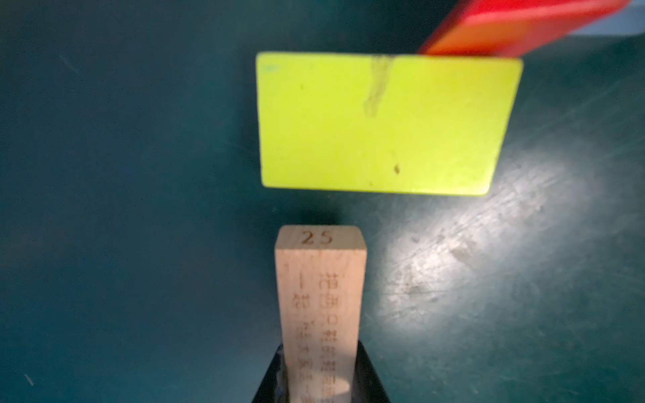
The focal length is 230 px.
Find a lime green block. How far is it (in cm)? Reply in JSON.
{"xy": [370, 123], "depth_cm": 5.5}
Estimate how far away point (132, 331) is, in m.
0.100
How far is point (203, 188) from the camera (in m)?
0.077
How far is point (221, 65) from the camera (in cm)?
6.5
